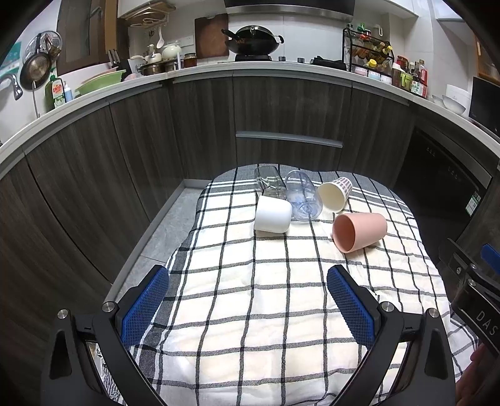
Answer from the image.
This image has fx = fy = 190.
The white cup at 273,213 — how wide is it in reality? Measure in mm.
64

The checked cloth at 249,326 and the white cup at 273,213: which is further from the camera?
white cup

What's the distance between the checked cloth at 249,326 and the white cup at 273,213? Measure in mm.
192

